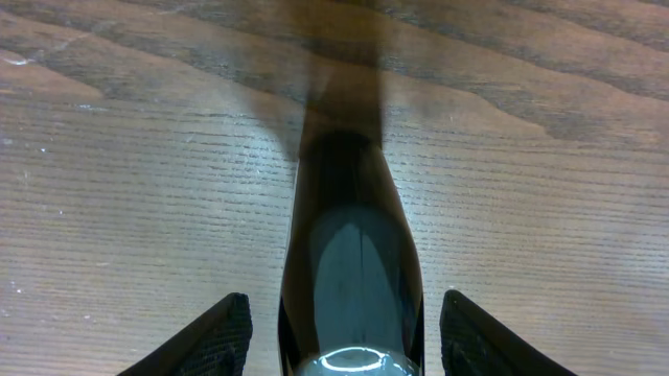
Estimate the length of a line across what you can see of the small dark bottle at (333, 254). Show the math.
True size ~ 3.0 cm
Endpoints: (287, 254), (416, 254)
Size in pixels = 416 - 287 = 129 px
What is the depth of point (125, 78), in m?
0.114
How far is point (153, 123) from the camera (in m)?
0.122
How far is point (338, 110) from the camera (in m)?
0.122
